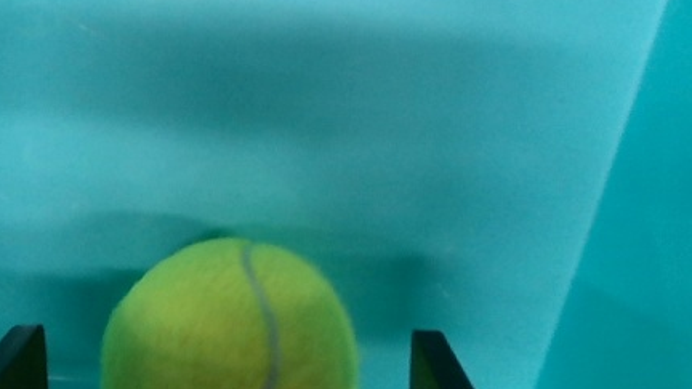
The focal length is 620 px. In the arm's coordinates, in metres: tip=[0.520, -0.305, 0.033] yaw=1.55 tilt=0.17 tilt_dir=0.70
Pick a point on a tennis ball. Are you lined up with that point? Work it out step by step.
Tennis ball: at (231, 365)
Spot straight below the gripper: (233, 344)
Gap right in the picture ≈ -0.001 m
Gap up in the picture ≈ 0.002 m
Picture right, in the arm's axes = (cos(yaw), sin(yaw)) = (cos(1.55), sin(1.55)) = (0.021, 1.000)
Picture up, in the arm's axes = (-sin(yaw), cos(yaw)) = (-1.000, 0.021)
Move = gap right × picture right + gap up × picture up = -0.001 × (0.021, 1.000) + 0.002 × (-1.000, 0.021) = (-0.002, -0.001) m
Target = tip + move = (0.520, -0.305) + (-0.002, -0.001) = (0.518, -0.306) m
Length of the move = √((-0.002)² + (-0.001)²) = 0.002 m
Lined up (within 0.02 m)? 0.002 < 0.02, so yes
